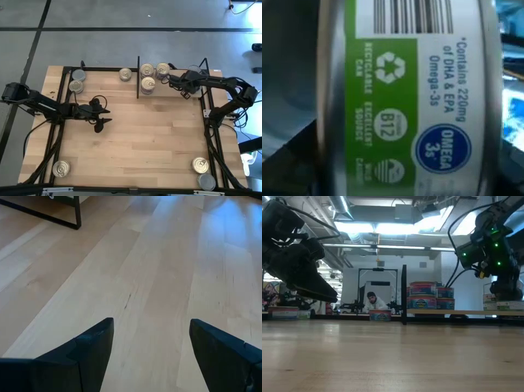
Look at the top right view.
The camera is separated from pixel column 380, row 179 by 0.066 m.
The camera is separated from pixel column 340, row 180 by 0.066 m.
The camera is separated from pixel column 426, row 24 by 0.064 m.
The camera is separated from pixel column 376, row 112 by 0.062 m.
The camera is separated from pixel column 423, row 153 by 0.064 m.
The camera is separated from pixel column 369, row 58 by 0.061 m.
